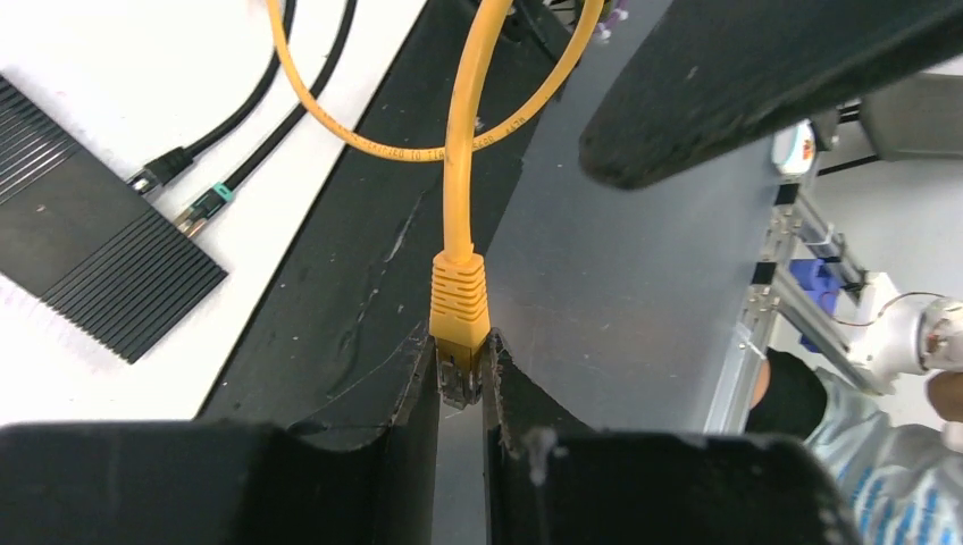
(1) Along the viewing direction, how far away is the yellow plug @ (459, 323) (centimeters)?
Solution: 12 centimeters.
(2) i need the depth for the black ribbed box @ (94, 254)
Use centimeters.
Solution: 24 centimeters.
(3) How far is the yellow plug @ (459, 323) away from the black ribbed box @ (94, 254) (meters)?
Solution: 0.22 meters.
